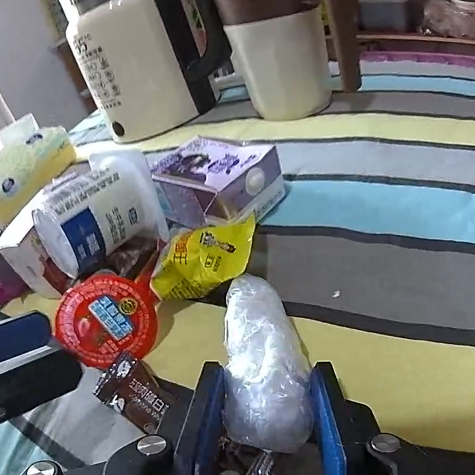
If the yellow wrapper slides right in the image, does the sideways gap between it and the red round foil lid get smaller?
No.
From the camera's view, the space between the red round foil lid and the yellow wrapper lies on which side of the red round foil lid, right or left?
Right.
